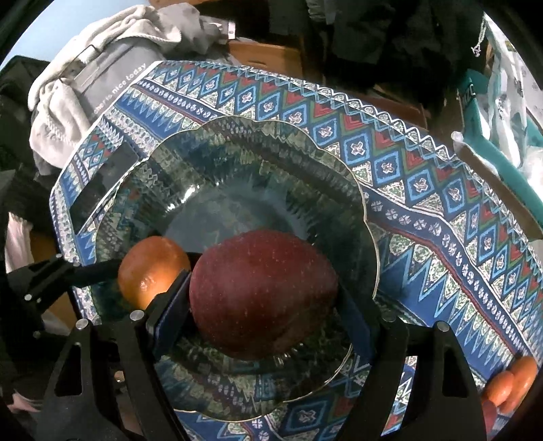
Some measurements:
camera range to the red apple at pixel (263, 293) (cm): 8
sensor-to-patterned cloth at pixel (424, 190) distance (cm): 14
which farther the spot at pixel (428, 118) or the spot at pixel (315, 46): spot at pixel (315, 46)
